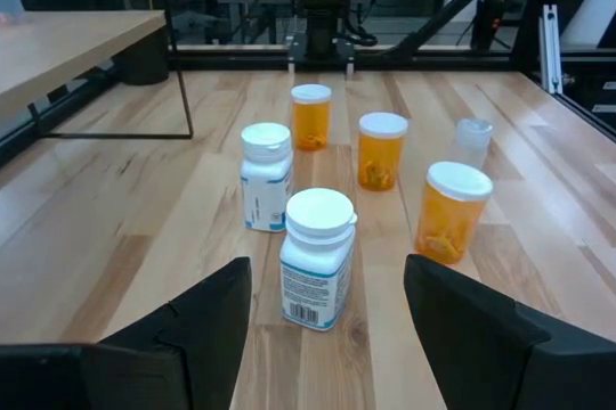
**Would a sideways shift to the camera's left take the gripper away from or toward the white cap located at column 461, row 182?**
away from

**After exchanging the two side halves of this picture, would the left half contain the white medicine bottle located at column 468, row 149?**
yes

